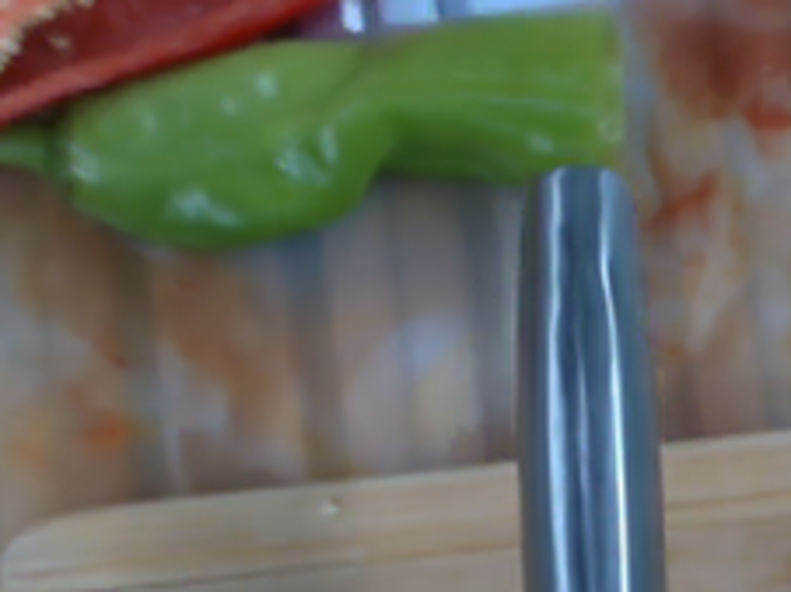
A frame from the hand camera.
the green pepper at <225, 155> aperture needed = 4.1 centimeters
real length of the green pepper at <225, 155> = 12.3 centimeters
the green pepper at <225, 155> z-depth = 33.8 centimeters
